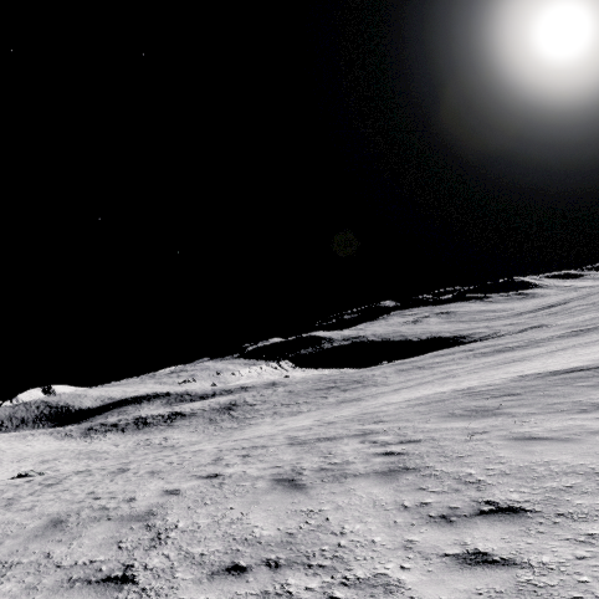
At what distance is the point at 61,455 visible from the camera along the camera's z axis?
3886cm

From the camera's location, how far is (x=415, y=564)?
3463 mm

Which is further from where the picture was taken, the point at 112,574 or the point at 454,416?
the point at 454,416

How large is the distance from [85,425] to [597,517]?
74.8 m

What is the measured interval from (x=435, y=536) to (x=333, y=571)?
1082 millimetres

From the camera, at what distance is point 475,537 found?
3.76m

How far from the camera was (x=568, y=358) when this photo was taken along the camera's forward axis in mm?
20447

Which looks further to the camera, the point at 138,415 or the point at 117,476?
the point at 138,415

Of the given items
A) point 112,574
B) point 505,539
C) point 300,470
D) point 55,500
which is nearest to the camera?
point 505,539

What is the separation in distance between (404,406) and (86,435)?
56.9 meters

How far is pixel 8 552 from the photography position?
5679 mm

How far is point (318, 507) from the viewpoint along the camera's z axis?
5274 millimetres

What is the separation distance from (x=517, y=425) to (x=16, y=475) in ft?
108

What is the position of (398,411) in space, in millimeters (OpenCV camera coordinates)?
(3395, 3963, 13853)

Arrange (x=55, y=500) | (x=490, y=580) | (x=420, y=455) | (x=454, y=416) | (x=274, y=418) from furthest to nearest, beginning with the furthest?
(x=274, y=418), (x=454, y=416), (x=55, y=500), (x=420, y=455), (x=490, y=580)

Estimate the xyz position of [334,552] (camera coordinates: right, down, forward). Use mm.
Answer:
(347, 2546, 3966)

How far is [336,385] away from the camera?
2354 inches

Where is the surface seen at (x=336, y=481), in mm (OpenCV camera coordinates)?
(569, 2909, 6284)

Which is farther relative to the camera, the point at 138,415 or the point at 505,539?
the point at 138,415

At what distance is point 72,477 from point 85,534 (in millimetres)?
9108

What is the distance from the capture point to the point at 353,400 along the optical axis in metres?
34.8

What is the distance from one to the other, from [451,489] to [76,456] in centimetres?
4155

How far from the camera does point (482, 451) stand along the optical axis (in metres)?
6.37
